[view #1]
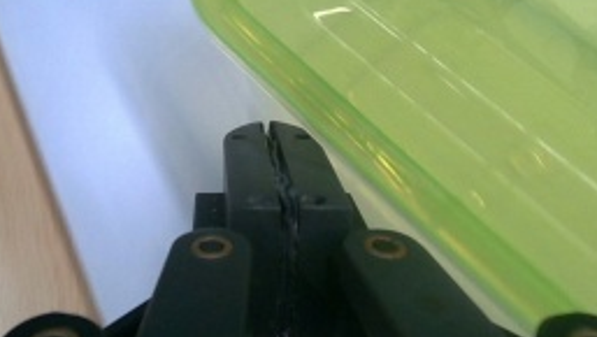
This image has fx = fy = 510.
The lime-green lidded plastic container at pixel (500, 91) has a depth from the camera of 14 cm.
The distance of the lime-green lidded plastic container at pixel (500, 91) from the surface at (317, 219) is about 8 cm.
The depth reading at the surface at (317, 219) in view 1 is 8 cm.
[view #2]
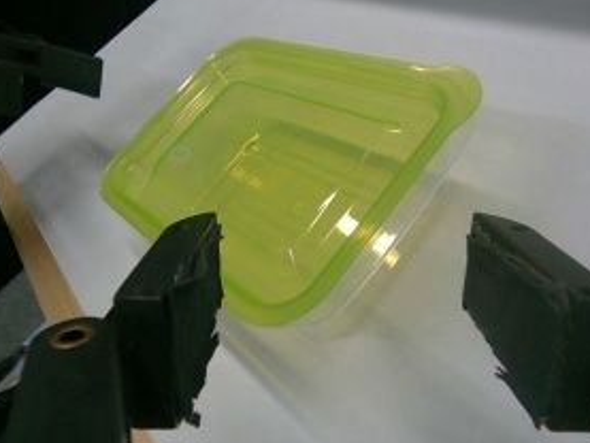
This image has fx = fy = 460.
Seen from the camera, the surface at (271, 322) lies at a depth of 16 cm.
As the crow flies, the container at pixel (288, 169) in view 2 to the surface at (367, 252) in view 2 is 7 cm.
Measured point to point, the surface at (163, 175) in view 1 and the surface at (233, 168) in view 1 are 3 cm apart.
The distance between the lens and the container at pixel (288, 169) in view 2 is 24 cm.
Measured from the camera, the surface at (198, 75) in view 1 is 13 cm away.
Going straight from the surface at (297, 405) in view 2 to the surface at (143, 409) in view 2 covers 11 cm.
